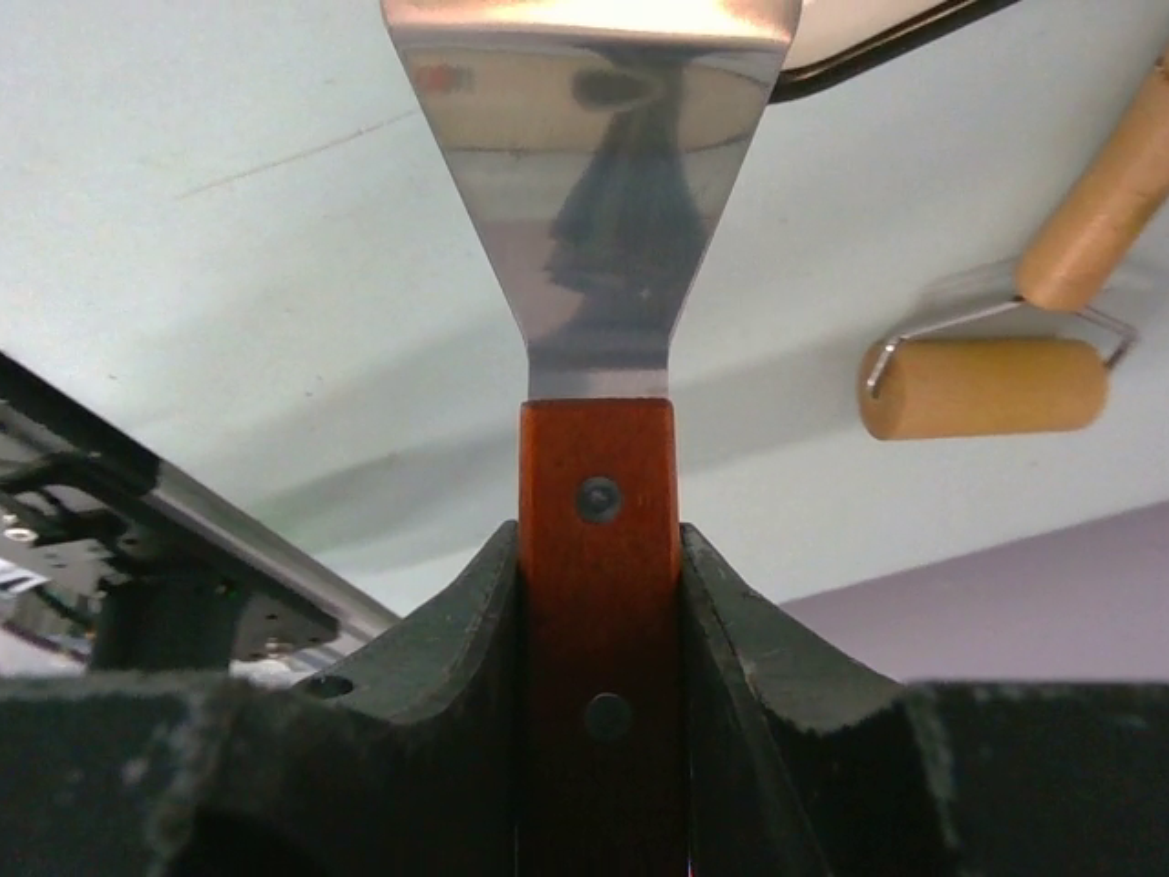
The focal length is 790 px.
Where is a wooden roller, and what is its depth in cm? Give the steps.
Location: (983, 384)
Edges: (858, 392), (1106, 380)
Size in the image = sqrt((1106 - 858)^2 + (392 - 380)^2) = 248 px
Actual size: about 10.0 cm
Distance = focal length * actual size / size in the image = 790 * 10.0 / 248 = 31.9 cm
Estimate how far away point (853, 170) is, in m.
0.26
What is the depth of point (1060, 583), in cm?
53.8
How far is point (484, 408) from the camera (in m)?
0.33
